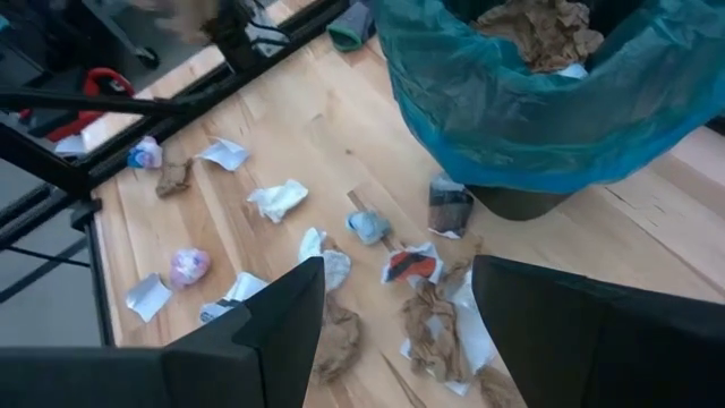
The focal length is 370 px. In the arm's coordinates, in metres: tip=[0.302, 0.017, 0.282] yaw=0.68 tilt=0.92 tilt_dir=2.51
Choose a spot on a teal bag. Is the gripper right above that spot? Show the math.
Teal bag: at (544, 103)
Spot straight below the gripper: (472, 370)
Error right in the image ≈ 0.070 m
Error up in the image ≈ 0.112 m
Image right, in the arm's axes = (cos(yaw), sin(yaw)) = (cos(0.68), sin(0.68)) = (0.778, 0.629)
Image up, in the arm's axes = (-sin(yaw), cos(yaw)) = (-0.629, 0.778)
Move = error right * image right + error up * image up = 0.070 * (0.778, 0.629) + 0.112 * (-0.629, 0.778) = (-0.016, 0.131) m
New position = tip + move = (0.302, 0.017) + (-0.016, 0.131) = (0.286, 0.148) m
Length of the move = sqrt((-0.016)^2 + 0.131^2) = 0.132 m
Lined up (within 0.02 m)? 0.132 >= 0.02, so no
